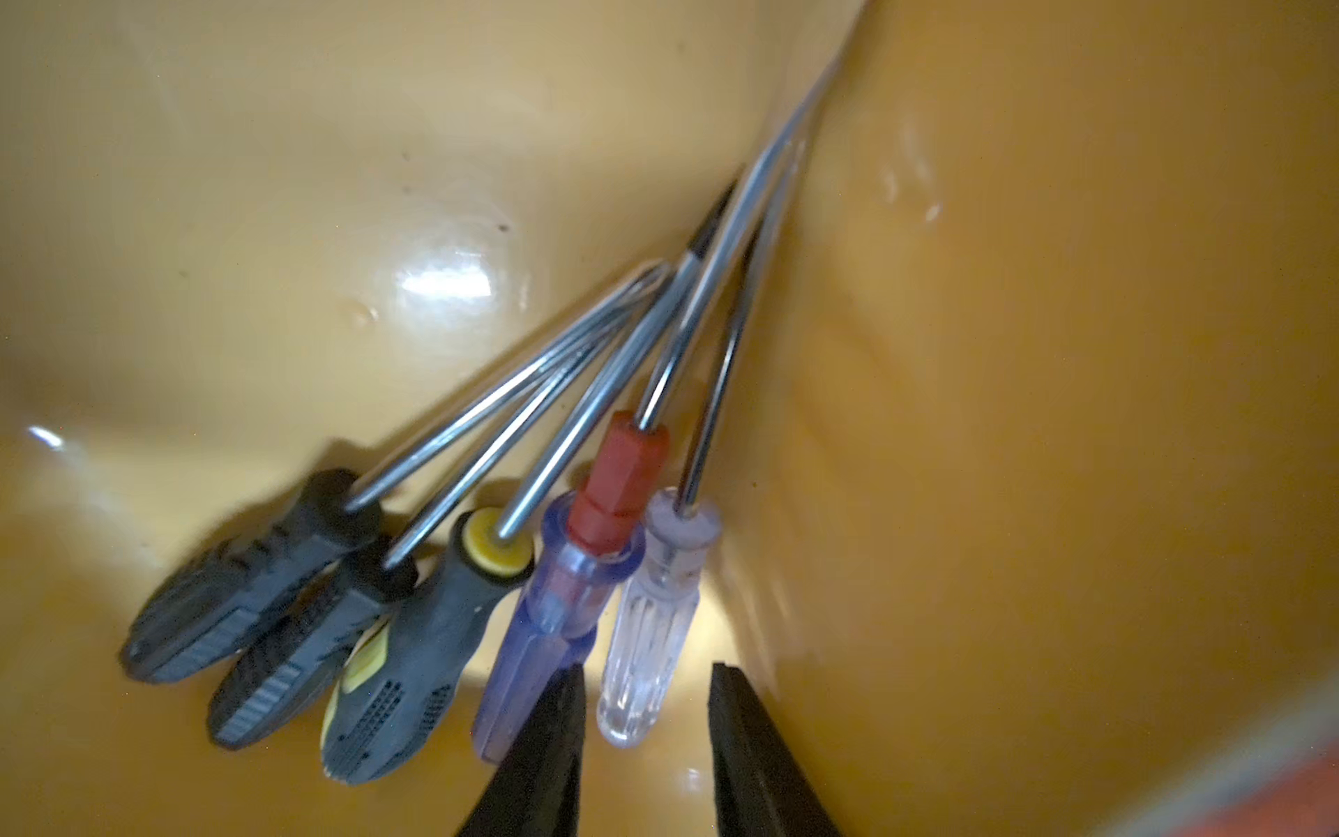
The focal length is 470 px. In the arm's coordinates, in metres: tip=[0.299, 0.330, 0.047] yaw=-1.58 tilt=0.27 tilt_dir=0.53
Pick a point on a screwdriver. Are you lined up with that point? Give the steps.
Screwdriver: at (234, 588)
Spot straight below the gripper: (662, 642)
Error right in the picture ≈ -0.085 m
Error up in the picture ≈ 0.019 m
Picture right, in the arm's axes = (cos(yaw), sin(yaw)) = (cos(-1.58), sin(-1.58)) = (-0.009, -1.000)
Picture up, in the arm's axes = (-sin(yaw), cos(yaw)) = (1.000, -0.009)
Move = error right × picture right + error up × picture up = -0.085 × (-0.009, -1.000) + 0.019 × (1.000, -0.009) = (0.020, 0.085) m
New position = tip + move = (0.299, 0.330) + (0.020, 0.085) = (0.319, 0.415) m
Distance to move = √(0.020² + 0.085²) = 0.087 m
Lined up (within 0.02 m)? 0.087 ≥ 0.02, so no
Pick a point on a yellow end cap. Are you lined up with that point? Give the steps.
Yellow end cap: at (504, 559)
Spot straight below the gripper: (662, 642)
Error right in the picture ≈ -0.030 m
Error up in the picture ≈ 0.025 m
Picture right, in the arm's axes = (cos(yaw), sin(yaw)) = (cos(-1.58), sin(-1.58)) = (-0.009, -1.000)
Picture up, in the arm's axes = (-sin(yaw), cos(yaw)) = (1.000, -0.009)
Move = error right × picture right + error up × picture up = -0.030 × (-0.009, -1.000) + 0.025 × (1.000, -0.009) = (0.025, 0.030) m
New position = tip + move = (0.299, 0.330) + (0.025, 0.030) = (0.324, 0.360) m
Distance to move = √(0.025² + 0.030²) = 0.039 m
Lined up (within 0.02 m)? 0.039 ≥ 0.02, so no
